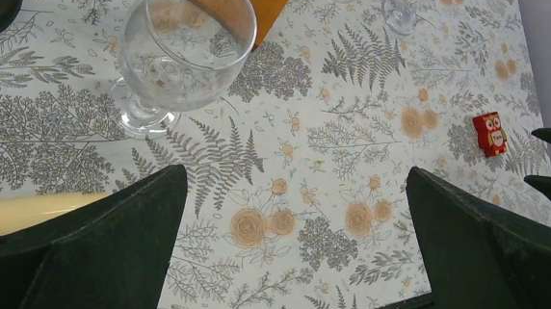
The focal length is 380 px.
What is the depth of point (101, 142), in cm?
34.3
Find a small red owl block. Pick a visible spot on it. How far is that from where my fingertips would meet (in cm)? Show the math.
Where the fingertips would meet: pixel (297, 176), depth ≈ 14.9 cm
Small red owl block: pixel (491, 136), depth ≈ 61.6 cm
Ahead = object depth − fingertip depth = 61.6 − 14.9 = 46.7 cm
Right of the fingertips ≈ 31.5 cm
Down from the fingertips ≈ -0.9 cm
Distance = √(ahead² + right² + down²) = √(46.7² + 31.5² + (-0.9)²) = 56.3 cm
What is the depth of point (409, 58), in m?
0.578
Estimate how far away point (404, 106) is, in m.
0.551
